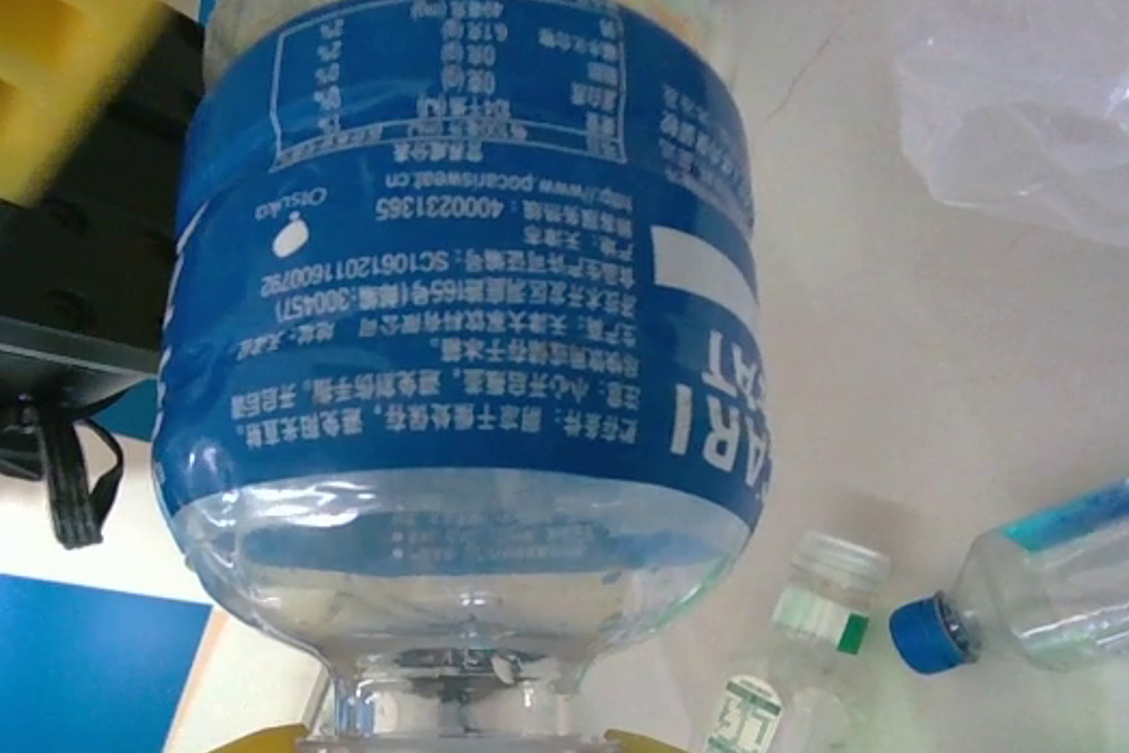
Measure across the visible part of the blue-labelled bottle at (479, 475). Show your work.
Actual size ≈ 6.2 cm
Edge pixels: (156, 475), (767, 475)
Size in pixels = 767 − 156 = 611 px
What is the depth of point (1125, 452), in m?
0.34
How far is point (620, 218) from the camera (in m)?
0.08
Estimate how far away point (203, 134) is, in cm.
8.9
